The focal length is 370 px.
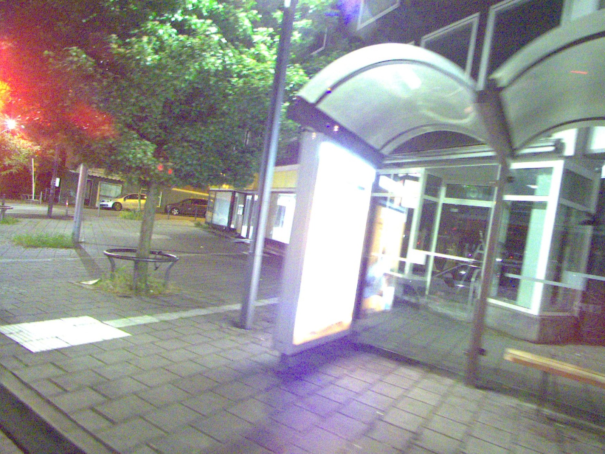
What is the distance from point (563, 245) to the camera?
688 cm

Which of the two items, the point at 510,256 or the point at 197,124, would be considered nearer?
the point at 510,256

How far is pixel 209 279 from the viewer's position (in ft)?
27.0

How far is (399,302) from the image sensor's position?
8127 mm

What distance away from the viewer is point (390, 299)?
8.23m

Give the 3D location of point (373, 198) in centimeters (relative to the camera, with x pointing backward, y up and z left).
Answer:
(-453, 33, -87)

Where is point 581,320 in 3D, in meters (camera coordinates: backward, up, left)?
(-6.54, -1.65, -5.11)

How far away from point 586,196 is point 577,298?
1.85 metres

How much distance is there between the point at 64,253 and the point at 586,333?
11387mm

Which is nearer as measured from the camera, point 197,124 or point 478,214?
point 197,124

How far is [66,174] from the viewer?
108 feet

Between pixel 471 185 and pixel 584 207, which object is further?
pixel 471 185

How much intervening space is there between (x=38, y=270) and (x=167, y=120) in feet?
12.8

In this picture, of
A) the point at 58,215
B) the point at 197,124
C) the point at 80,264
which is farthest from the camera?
the point at 58,215

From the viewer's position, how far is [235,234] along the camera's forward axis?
1964 cm

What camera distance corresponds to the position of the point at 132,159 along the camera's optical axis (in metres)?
5.38

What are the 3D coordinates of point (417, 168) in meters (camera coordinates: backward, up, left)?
(-8.81, 1.35, -2.75)

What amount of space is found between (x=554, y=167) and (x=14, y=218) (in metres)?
19.5

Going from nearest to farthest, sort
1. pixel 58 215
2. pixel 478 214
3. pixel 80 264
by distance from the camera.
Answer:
pixel 80 264, pixel 478 214, pixel 58 215

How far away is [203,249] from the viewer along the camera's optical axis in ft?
44.1

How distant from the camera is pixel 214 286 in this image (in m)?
7.54

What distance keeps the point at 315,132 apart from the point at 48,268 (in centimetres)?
676

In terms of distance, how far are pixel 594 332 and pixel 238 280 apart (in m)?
7.00
